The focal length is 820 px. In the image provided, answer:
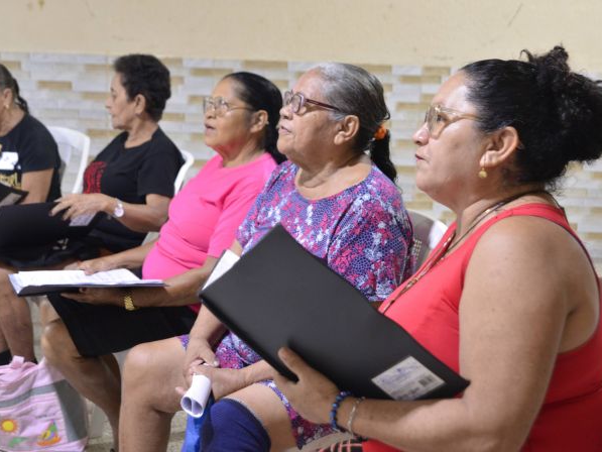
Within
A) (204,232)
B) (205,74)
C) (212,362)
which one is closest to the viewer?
(212,362)

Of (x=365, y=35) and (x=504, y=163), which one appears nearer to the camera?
(x=504, y=163)

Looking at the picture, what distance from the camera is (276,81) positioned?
15.3ft

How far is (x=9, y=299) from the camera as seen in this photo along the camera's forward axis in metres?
2.85

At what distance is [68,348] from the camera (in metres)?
2.32

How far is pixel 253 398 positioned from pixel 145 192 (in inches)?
50.9

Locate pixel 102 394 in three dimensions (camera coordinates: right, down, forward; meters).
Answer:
(-0.57, 0.49, 2.36)

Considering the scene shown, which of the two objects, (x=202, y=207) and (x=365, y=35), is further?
(x=365, y=35)

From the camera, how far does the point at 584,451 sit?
124 centimetres

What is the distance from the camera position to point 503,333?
1.08 meters

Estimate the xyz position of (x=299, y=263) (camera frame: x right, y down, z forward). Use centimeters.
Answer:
(0, 5, 115)

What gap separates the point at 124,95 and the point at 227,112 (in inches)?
29.0

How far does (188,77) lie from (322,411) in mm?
3645

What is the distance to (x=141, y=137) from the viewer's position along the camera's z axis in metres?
3.01

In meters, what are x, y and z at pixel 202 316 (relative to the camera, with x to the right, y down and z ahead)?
(-0.25, 0.22, 2.03)

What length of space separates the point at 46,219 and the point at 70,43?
2.15 metres

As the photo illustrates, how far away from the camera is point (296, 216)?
1.95 m

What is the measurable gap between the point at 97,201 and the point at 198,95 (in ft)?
6.66

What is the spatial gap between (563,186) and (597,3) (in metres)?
3.68

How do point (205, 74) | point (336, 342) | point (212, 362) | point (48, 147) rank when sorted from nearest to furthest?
point (336, 342), point (212, 362), point (48, 147), point (205, 74)

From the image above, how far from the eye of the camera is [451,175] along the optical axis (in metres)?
1.31

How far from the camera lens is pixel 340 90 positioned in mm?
2019

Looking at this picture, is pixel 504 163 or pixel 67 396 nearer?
pixel 504 163
